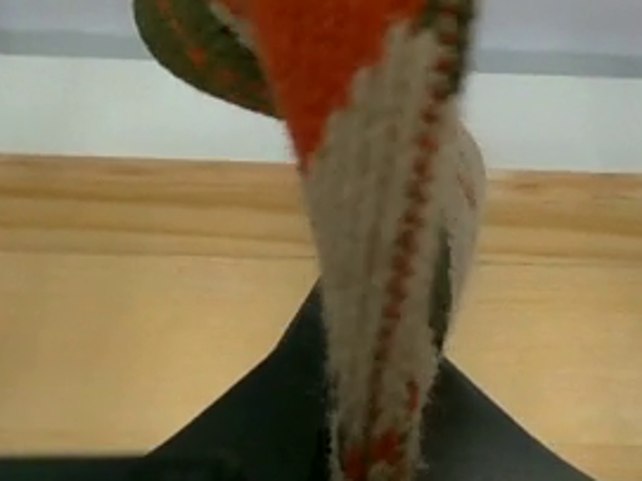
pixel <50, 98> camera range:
466 mm
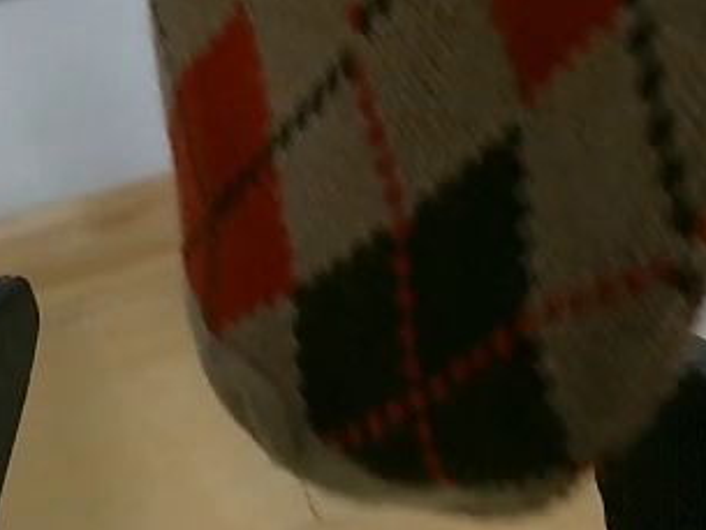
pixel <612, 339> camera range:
83 mm
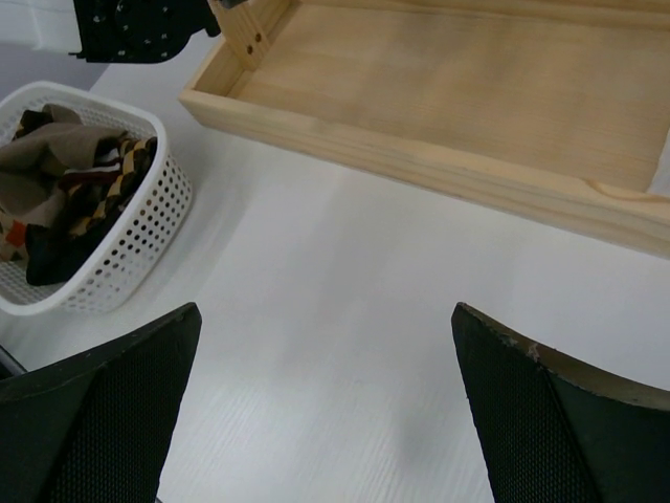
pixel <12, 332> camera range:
490 mm
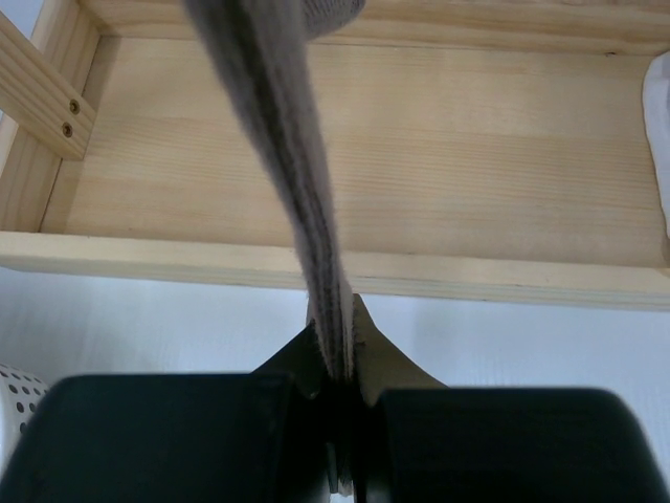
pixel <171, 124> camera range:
338 mm
